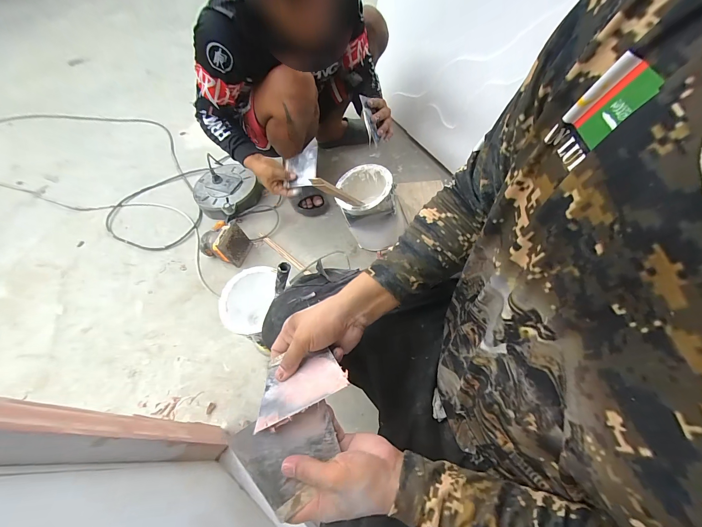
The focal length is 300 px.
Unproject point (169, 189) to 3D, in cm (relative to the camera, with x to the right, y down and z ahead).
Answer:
(-70.6, -28.7, 118.0)

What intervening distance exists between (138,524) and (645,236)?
0.55 m

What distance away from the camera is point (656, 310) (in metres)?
0.17

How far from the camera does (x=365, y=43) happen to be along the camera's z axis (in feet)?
2.80

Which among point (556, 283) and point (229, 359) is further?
point (229, 359)

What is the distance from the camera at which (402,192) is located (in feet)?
3.49

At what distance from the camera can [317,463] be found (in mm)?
315

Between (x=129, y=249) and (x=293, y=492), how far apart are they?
1030 mm

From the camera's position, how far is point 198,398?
764 mm

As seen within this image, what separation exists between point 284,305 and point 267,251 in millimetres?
511

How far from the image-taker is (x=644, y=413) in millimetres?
182

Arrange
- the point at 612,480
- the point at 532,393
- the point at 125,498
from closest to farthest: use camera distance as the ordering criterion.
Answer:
the point at 612,480 < the point at 532,393 < the point at 125,498

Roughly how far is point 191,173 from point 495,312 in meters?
1.29

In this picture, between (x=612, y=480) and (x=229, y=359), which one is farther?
(x=229, y=359)

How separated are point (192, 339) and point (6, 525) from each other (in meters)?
0.64

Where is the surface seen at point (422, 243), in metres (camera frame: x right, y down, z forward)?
(0.094, -0.027, 0.397)

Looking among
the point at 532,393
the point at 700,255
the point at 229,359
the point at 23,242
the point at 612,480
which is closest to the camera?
the point at 700,255

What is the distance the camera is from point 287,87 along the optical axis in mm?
714

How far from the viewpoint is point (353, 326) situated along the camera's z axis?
0.39 meters

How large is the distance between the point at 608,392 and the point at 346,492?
0.24 meters

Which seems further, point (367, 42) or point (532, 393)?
point (367, 42)

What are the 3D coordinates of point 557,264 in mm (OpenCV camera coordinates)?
(157, 1, 231)

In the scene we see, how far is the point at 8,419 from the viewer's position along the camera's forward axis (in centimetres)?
28.3
